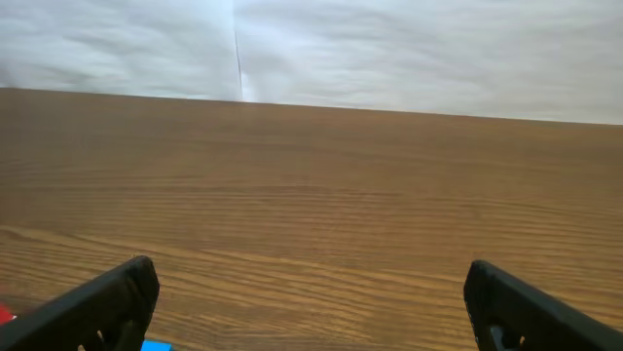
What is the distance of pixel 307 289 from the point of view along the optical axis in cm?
28.4

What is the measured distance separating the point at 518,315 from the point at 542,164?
19.20 inches

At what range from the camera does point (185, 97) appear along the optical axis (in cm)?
66.1

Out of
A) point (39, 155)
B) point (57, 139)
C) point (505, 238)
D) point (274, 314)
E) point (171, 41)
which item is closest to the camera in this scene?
point (274, 314)

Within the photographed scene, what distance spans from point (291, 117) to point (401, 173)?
0.782 ft

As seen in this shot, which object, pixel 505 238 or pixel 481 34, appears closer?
pixel 505 238

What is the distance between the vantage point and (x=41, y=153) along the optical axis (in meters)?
0.475

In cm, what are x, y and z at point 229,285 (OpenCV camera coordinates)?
(-7.3, 9.6, 28.6)

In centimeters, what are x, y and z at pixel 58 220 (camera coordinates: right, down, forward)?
(-28.3, 4.7, 35.6)

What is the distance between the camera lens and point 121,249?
322 mm

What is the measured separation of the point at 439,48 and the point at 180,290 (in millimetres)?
527

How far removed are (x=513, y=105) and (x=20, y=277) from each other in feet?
2.391

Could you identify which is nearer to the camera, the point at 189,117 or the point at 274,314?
the point at 274,314

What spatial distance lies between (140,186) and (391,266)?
1.065ft

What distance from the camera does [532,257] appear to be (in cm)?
31.8

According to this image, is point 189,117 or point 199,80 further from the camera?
point 199,80

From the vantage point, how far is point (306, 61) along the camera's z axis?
58.1 cm

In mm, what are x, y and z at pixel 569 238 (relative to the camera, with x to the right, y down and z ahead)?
(279, 64, 340)

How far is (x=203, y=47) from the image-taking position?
0.595m

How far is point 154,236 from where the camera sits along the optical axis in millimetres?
337

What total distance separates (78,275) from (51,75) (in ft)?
1.967

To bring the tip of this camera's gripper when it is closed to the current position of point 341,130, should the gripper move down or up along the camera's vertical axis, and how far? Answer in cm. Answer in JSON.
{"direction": "up", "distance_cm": 11.3}

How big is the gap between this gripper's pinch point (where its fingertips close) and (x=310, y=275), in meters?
0.206

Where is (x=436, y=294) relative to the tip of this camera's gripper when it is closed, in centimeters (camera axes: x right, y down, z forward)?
(11.2, 7.2, 18.2)

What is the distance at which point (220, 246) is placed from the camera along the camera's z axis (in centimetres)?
32.7

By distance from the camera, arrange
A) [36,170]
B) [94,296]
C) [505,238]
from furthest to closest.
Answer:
1. [36,170]
2. [505,238]
3. [94,296]

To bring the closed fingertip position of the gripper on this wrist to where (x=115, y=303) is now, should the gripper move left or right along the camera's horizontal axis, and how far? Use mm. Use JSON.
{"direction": "left", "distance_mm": 48}
